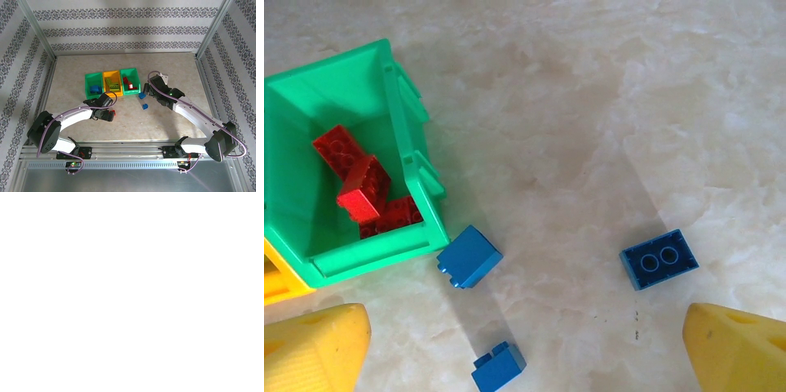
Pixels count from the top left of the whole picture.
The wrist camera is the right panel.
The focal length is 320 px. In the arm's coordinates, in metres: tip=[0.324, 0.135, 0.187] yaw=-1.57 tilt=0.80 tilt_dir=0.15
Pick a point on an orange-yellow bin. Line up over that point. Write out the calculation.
Orange-yellow bin: pixel (276, 285)
Spot straight below the gripper: (559, 316)
Gap right in the picture ≈ -0.226 m
Gap up in the picture ≈ 0.024 m
Picture right, in the arm's axes = (cos(yaw), sin(yaw)) = (cos(-1.57), sin(-1.57)) = (0.001, -1.000)
Picture up, in the arm's axes = (-sin(yaw), cos(yaw)) = (1.000, 0.001)
Move = gap right · picture right + gap up · picture up = -0.226 · (0.001, -1.000) + 0.024 · (1.000, 0.001) = (0.024, 0.226) m
Goal = tip + move = (0.324, 0.135) + (0.024, 0.226) = (0.348, 0.361) m
Length of the move = √(0.024² + 0.226²) = 0.227 m
Already lined up (within 0.02 m)? 0.227 ≥ 0.02, so no
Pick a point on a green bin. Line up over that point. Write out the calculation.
Green bin: pixel (420, 174)
Spot straight below the gripper: (559, 316)
Gap right in the picture ≈ -0.094 m
Gap up in the picture ≈ 0.098 m
Picture right, in the arm's axes = (cos(yaw), sin(yaw)) = (cos(-1.57), sin(-1.57)) = (0.001, -1.000)
Picture up, in the arm's axes = (-sin(yaw), cos(yaw)) = (1.000, 0.001)
Move = gap right · picture right + gap up · picture up = -0.094 · (0.001, -1.000) + 0.098 · (1.000, 0.001) = (0.098, 0.094) m
Goal = tip + move = (0.324, 0.135) + (0.098, 0.094) = (0.422, 0.229) m
Length of the move = √(0.098² + 0.094²) = 0.136 m
Already lined up (within 0.02 m)? 0.136 ≥ 0.02, so no
